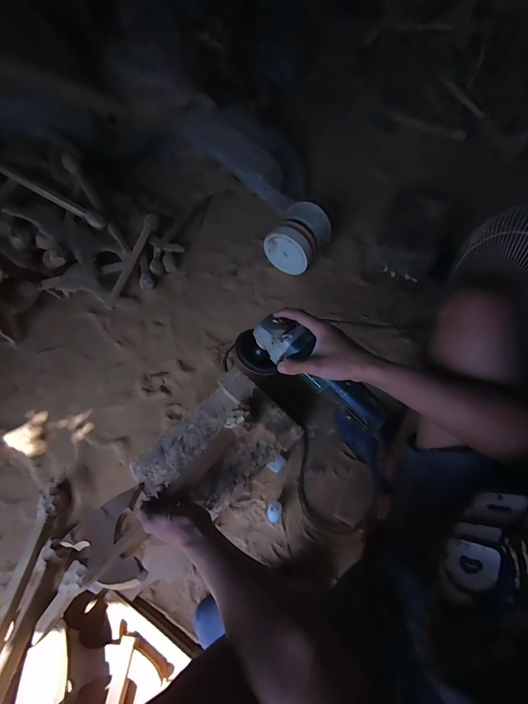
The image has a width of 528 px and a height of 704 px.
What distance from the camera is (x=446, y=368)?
0.431m

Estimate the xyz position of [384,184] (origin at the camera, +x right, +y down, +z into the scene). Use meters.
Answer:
(0.542, -0.750, 1.328)

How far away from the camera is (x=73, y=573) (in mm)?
560

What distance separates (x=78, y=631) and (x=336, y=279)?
1188 mm

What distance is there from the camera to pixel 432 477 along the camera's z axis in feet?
1.401

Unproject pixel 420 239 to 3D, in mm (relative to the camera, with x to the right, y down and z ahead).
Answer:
(591, -422, 1101)

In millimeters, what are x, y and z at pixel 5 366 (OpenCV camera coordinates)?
(-787, 47, 906)

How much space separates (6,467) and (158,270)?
73.8cm

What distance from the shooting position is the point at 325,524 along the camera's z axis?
67.9 centimetres

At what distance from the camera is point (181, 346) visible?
94.5cm

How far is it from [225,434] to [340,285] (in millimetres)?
738

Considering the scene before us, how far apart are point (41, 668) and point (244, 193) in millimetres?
1510

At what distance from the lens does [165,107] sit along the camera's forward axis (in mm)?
1093

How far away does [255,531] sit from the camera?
2.202 feet

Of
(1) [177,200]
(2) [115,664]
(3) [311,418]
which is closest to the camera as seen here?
(2) [115,664]

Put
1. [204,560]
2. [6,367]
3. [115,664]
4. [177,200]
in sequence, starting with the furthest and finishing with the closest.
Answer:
[177,200] → [6,367] → [115,664] → [204,560]

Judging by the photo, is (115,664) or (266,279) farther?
(266,279)

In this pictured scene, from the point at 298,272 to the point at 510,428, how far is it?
845mm

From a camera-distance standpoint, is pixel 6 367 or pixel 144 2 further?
pixel 144 2

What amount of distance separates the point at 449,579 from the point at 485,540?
54 millimetres

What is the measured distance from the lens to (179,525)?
0.442 m

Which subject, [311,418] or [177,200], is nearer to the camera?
[311,418]

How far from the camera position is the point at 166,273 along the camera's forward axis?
1.095 meters
